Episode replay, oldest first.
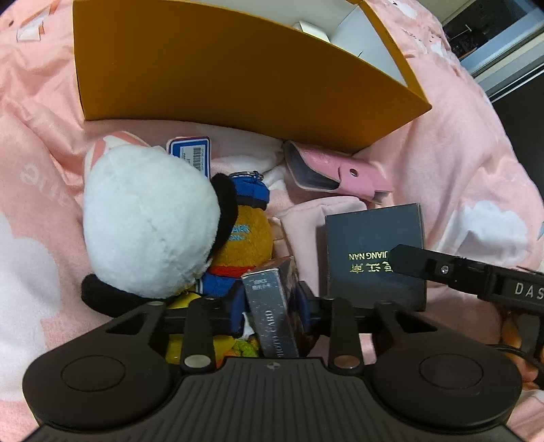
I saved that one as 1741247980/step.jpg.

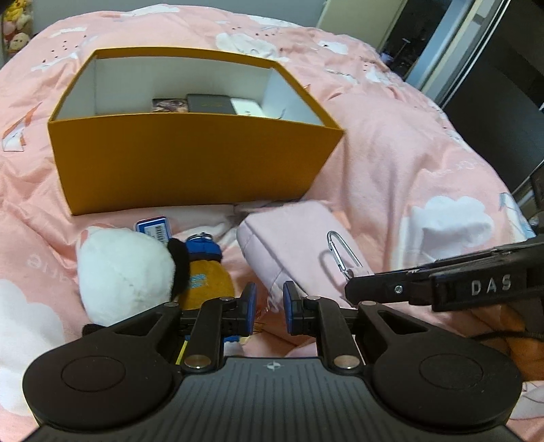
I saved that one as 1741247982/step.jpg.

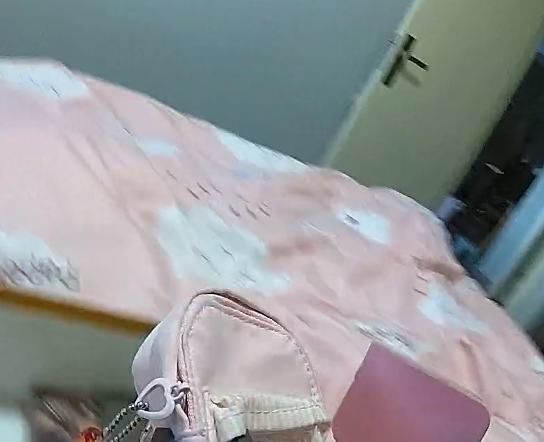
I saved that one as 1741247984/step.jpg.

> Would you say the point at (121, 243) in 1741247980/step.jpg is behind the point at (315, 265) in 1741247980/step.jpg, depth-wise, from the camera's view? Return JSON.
{"estimate": false}
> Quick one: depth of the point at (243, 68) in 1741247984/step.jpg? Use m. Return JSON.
{"estimate_m": 1.790}
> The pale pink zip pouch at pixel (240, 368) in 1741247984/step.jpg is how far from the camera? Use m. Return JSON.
{"estimate_m": 0.149}
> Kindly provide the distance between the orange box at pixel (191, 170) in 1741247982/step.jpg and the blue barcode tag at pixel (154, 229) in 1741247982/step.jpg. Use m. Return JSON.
{"estimate_m": 0.062}
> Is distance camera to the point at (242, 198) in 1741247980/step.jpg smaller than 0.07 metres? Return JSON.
{"estimate": false}
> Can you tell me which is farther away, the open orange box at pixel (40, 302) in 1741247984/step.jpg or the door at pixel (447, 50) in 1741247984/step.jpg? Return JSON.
{"estimate": "door"}
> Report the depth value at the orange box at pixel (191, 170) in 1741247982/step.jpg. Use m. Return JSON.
{"estimate_m": 0.216}
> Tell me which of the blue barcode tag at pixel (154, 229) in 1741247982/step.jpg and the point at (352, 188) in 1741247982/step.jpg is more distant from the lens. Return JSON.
{"estimate": "point at (352, 188) in 1741247982/step.jpg"}
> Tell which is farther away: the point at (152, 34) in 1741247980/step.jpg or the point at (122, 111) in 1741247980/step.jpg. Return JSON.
{"estimate": "point at (122, 111) in 1741247980/step.jpg"}
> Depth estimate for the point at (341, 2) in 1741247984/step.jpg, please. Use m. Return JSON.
{"estimate_m": 1.767}
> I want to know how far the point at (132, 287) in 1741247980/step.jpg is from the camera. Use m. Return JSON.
{"estimate_m": 0.104}
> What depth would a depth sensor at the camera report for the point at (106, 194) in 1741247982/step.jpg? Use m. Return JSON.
{"estimate_m": 0.196}
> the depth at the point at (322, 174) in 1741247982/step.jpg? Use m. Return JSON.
{"estimate_m": 0.313}
